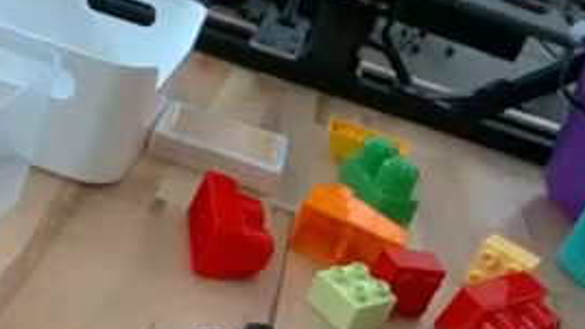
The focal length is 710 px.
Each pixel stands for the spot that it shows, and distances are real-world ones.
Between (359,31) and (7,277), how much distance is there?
0.486m

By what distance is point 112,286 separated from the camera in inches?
13.31

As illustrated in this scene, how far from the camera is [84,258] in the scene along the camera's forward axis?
0.350m

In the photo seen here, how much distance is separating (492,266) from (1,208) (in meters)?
0.294

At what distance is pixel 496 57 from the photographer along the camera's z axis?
121.7 cm

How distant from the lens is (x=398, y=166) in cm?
51.0

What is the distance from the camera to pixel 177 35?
1.783 ft

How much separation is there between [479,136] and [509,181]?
8.7 cm

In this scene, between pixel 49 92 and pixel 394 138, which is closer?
pixel 49 92

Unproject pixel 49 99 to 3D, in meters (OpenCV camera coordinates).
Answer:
(-0.135, -0.037, 0.381)

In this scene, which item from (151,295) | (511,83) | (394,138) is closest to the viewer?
(151,295)

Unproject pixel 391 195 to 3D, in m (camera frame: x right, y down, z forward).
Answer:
(0.066, 0.022, 0.507)

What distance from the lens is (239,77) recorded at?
27.32 inches

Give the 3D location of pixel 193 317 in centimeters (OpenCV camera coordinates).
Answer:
(-4.9, 7.5, 34.0)

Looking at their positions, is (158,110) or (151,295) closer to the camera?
(151,295)

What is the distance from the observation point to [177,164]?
48.1cm

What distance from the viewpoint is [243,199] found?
16.02 inches

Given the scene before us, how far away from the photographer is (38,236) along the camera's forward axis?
1.155 feet

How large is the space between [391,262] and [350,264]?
0.86 inches

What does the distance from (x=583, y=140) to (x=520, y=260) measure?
0.204 metres

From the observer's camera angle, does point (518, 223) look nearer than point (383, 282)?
No

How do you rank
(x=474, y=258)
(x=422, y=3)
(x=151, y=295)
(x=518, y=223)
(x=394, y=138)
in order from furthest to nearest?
(x=422, y=3)
(x=394, y=138)
(x=518, y=223)
(x=474, y=258)
(x=151, y=295)

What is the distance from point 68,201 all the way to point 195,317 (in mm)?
110
